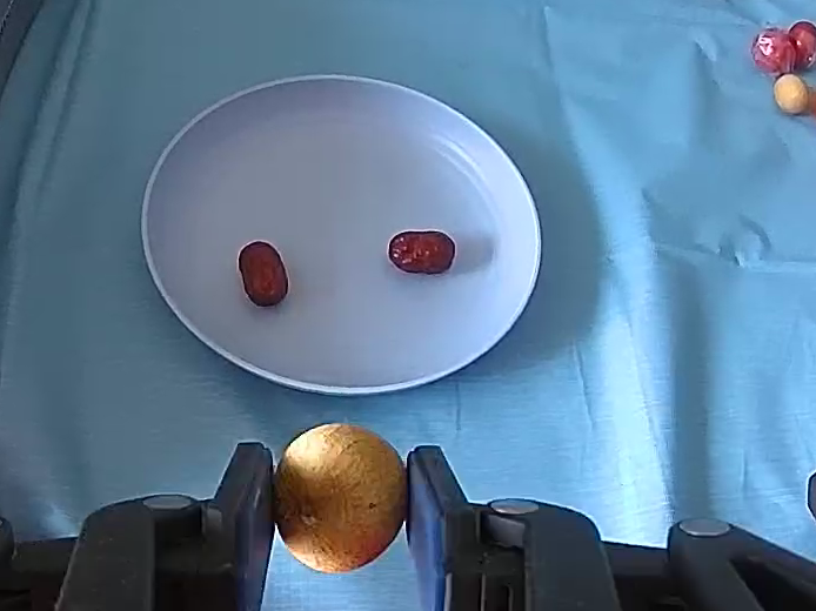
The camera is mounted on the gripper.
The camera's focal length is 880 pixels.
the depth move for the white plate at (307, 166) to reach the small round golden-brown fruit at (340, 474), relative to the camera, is closer
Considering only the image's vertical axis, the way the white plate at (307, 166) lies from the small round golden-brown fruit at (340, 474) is up.
